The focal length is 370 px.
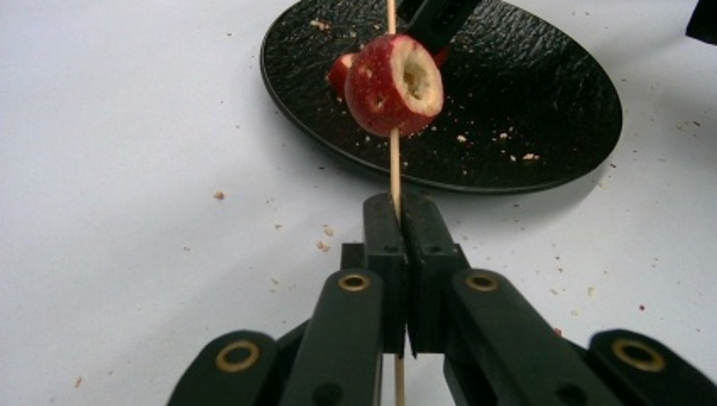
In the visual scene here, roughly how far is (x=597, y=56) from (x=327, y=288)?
12.43 inches

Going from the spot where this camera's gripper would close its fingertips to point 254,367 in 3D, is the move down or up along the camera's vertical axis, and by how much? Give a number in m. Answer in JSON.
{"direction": "down", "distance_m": 0.017}

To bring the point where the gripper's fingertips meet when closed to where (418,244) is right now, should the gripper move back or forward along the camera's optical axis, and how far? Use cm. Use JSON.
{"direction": "back", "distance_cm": 3.3}

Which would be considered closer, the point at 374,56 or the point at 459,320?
the point at 459,320

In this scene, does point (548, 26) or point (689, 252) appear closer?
point (689, 252)

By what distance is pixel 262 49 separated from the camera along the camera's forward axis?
0.662 feet

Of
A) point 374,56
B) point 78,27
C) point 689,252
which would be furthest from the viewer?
point 78,27

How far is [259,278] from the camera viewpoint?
0.145m

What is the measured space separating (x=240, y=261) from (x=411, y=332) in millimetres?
90

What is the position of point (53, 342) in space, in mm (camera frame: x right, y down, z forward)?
(-104, 47, 124)

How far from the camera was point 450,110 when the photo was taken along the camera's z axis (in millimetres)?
210

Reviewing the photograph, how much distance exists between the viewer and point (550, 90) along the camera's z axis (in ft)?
0.737

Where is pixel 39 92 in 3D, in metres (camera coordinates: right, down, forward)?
(-0.175, -0.061, 0.200)

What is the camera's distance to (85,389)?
0.383ft

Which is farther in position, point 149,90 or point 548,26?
point 548,26

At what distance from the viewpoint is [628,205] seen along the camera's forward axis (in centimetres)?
18.9

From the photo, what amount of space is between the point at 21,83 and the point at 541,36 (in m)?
0.322

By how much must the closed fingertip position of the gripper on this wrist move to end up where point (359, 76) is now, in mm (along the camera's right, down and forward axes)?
(-9, -40, -18)

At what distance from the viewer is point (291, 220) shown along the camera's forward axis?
0.536 ft

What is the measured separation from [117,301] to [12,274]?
43 mm

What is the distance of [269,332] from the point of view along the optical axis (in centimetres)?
13.3

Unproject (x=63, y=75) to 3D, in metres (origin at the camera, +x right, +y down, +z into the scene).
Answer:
(-0.171, -0.074, 0.210)

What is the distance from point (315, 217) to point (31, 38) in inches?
8.88

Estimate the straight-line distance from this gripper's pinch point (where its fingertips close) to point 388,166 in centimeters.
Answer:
5.1

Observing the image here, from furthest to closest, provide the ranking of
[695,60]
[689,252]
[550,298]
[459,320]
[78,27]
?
[695,60] > [78,27] > [689,252] > [550,298] > [459,320]

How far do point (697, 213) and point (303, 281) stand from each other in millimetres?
204

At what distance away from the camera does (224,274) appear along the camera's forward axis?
0.145 meters
